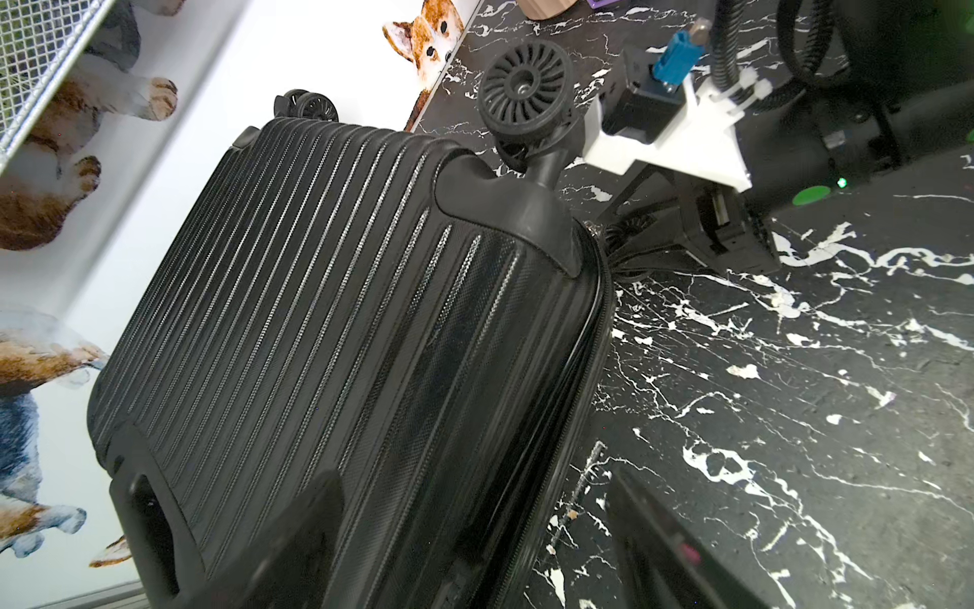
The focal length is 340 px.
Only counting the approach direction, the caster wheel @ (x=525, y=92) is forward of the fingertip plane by 12.5 cm.
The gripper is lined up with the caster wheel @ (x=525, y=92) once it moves 2.3 cm to the right and 9.6 cm up.
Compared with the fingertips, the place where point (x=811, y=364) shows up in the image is higher.
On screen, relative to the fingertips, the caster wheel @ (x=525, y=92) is higher.
